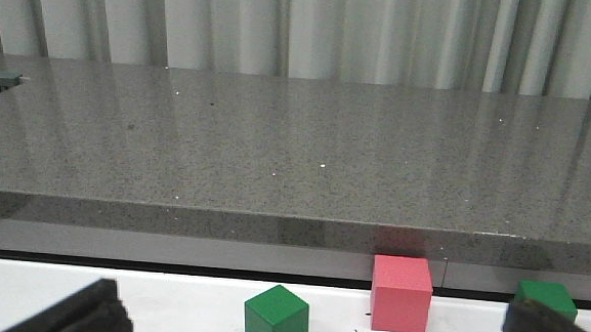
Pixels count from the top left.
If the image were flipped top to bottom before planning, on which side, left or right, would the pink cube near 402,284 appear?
right
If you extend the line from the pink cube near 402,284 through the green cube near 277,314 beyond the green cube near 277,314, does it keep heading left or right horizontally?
left
